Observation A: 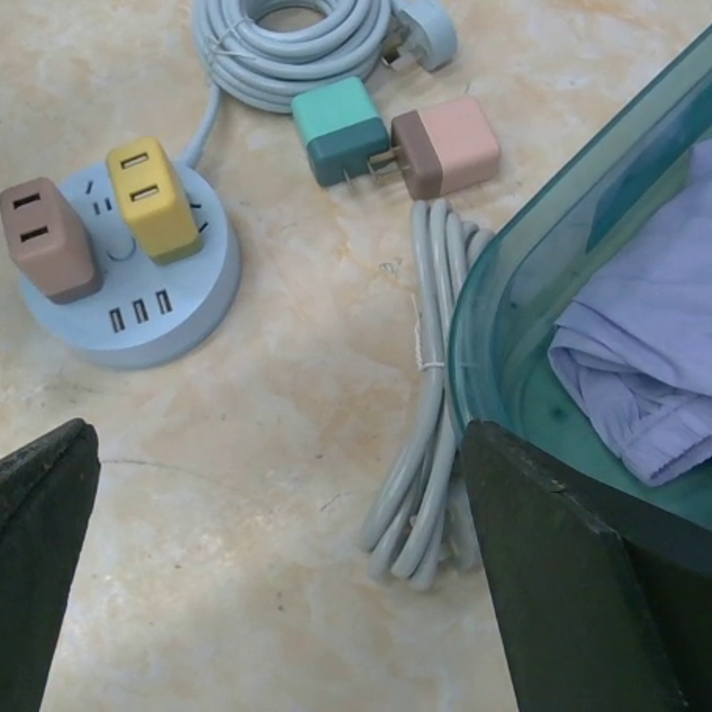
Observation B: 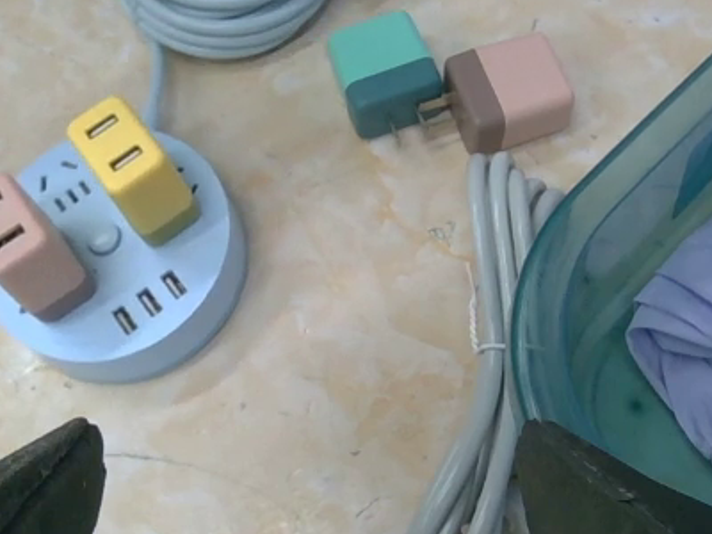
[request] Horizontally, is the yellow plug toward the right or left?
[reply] Left
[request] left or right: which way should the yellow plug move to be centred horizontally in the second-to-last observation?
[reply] Right
